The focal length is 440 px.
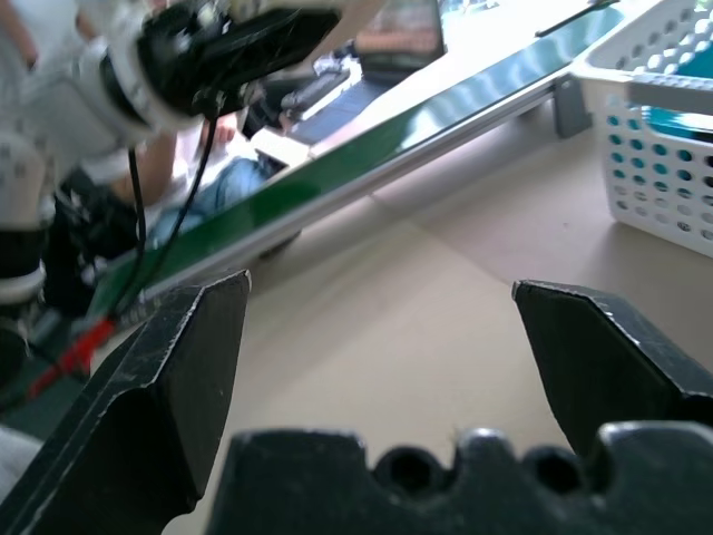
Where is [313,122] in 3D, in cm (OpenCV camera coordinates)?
(-7.5, -29.5, 89.4)

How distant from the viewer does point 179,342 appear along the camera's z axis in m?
0.065

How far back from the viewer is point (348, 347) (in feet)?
1.185

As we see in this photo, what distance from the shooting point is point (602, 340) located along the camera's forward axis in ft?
0.235

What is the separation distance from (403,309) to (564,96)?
252 mm

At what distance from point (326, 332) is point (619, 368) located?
0.325m

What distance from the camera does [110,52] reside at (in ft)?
0.752

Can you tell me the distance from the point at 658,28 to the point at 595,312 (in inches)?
12.84

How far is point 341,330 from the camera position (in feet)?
1.240

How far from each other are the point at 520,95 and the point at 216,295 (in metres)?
0.388

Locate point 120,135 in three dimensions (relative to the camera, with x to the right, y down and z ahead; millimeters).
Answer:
(-138, -79, 263)

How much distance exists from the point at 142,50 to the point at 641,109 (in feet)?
0.912

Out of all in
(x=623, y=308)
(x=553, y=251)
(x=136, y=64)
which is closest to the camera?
(x=623, y=308)

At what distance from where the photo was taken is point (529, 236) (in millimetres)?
363

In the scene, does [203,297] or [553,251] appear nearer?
[203,297]

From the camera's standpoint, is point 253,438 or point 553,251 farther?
point 553,251

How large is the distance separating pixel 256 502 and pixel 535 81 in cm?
43.6

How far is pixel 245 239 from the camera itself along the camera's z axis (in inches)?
15.06

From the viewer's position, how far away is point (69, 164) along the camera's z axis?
0.279 m

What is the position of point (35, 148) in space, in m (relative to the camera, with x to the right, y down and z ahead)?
(-0.186, -0.070, 0.257)

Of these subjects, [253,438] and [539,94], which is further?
[539,94]

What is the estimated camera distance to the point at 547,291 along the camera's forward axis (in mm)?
91

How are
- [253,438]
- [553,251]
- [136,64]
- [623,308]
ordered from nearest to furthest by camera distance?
[253,438] < [623,308] < [136,64] < [553,251]
